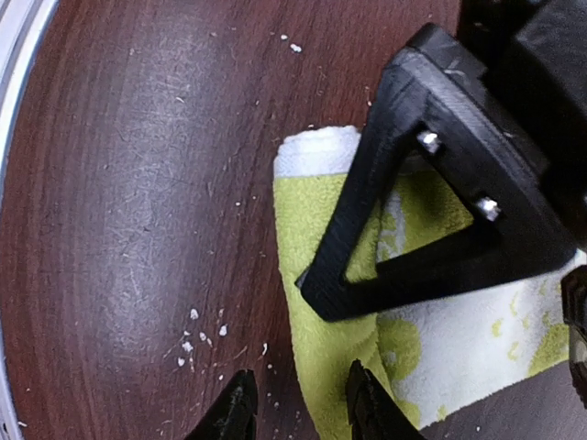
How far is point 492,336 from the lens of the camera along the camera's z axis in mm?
121

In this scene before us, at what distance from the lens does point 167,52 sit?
10.9 cm

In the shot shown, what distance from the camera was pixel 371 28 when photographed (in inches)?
4.74

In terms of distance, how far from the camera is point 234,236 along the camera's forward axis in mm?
116

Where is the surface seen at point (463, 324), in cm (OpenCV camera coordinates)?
(7.2, 4.6, 11.7)

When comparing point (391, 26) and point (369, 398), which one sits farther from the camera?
point (391, 26)

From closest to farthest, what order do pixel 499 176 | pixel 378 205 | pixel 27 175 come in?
pixel 499 176 → pixel 378 205 → pixel 27 175

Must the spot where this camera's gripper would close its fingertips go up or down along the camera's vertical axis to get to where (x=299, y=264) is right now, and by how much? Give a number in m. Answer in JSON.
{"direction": "up", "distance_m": 0.040}

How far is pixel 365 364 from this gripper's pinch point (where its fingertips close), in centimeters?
2.4

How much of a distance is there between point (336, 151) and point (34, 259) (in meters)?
0.135

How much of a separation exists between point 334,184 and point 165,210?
65 mm

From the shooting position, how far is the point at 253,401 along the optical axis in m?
0.095

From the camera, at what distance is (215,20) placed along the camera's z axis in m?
0.111

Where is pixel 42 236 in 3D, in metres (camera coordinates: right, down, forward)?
(-0.111, 0.008, 0.103)

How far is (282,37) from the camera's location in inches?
4.53

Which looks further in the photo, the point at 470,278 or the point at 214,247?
the point at 214,247

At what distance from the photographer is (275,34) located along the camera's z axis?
4.52 inches

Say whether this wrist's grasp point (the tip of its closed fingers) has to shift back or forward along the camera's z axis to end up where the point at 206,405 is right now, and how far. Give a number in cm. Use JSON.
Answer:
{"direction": "forward", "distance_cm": 2.4}

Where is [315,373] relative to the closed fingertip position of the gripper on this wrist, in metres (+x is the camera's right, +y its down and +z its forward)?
(0.005, -0.001, 0.006)

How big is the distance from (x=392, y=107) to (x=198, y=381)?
4.89 inches

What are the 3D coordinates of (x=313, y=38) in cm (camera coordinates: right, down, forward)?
(0.6, -7.6, 11.7)

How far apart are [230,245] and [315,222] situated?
0.040 m

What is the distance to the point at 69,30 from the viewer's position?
0.100m

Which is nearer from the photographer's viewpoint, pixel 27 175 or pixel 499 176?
pixel 499 176

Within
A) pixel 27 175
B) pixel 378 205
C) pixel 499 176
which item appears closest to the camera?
pixel 499 176

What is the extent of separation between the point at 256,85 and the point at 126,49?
0.061m

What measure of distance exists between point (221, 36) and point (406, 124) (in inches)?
3.61
